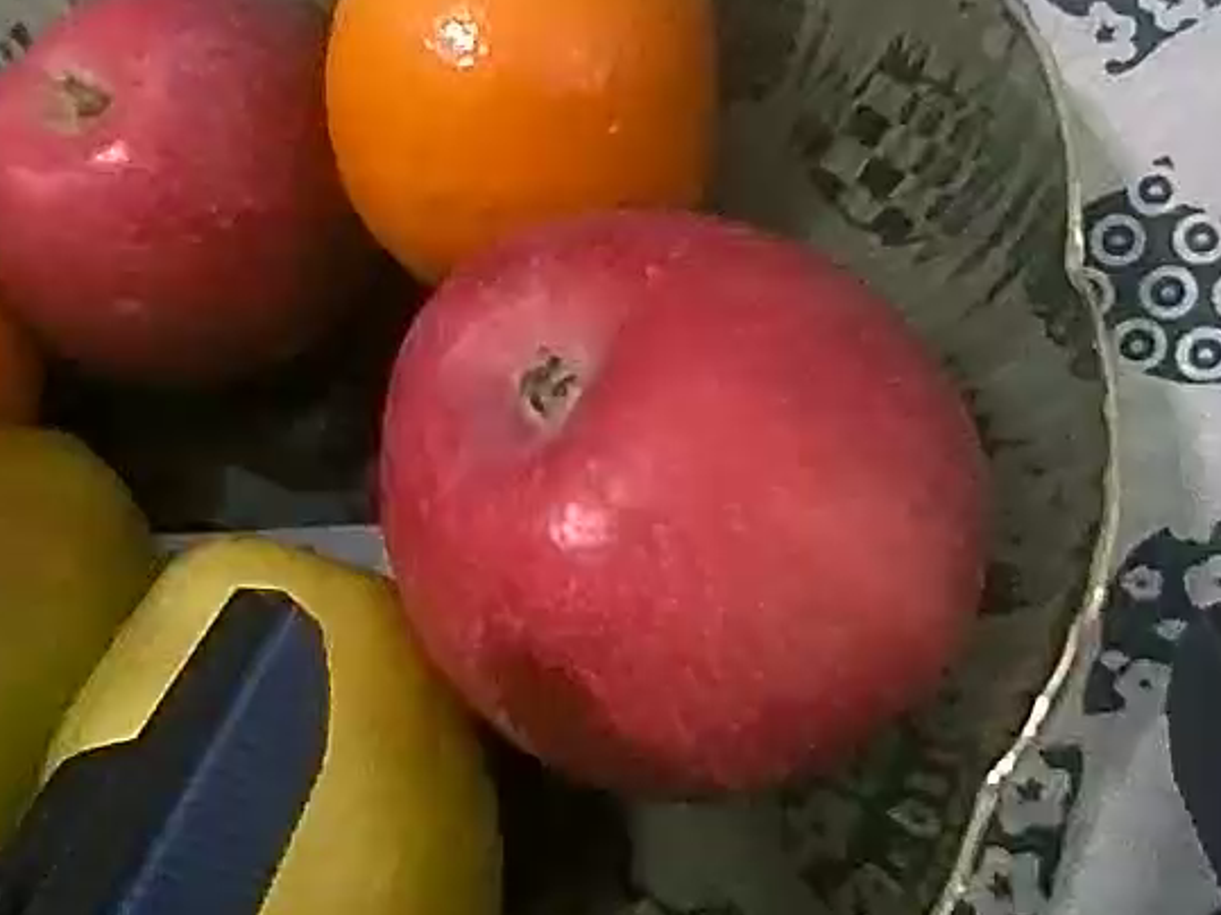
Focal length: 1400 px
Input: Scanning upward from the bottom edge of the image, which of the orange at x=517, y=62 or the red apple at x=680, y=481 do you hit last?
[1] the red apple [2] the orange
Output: 2
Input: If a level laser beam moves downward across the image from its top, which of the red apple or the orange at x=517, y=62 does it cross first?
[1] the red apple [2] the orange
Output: 2
